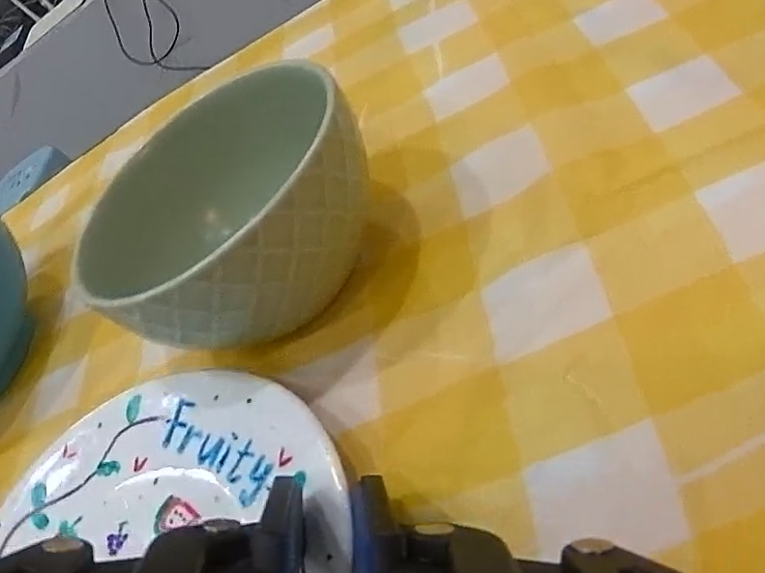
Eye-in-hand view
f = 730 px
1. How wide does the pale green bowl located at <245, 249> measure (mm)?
82
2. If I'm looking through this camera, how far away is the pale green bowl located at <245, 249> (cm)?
17.1
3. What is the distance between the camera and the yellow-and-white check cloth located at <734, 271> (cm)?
15.0
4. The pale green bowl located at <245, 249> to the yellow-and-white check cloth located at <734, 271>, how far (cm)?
11.6
